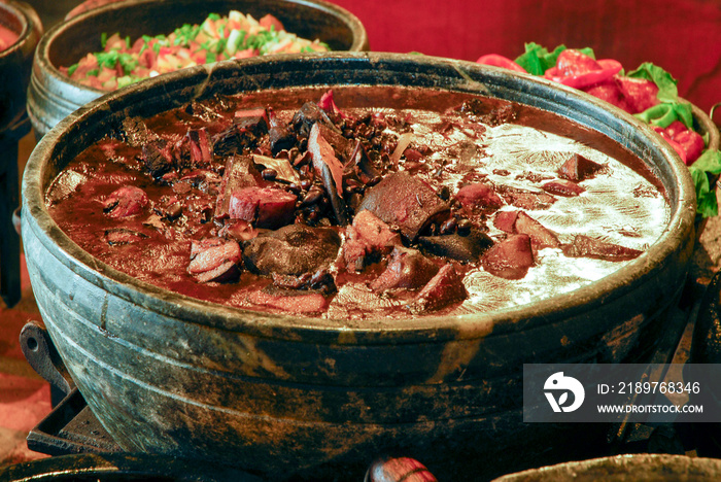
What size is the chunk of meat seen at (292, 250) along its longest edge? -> around 6 centimetres
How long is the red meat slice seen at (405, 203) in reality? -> around 5 centimetres
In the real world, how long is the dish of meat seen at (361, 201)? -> around 41 centimetres
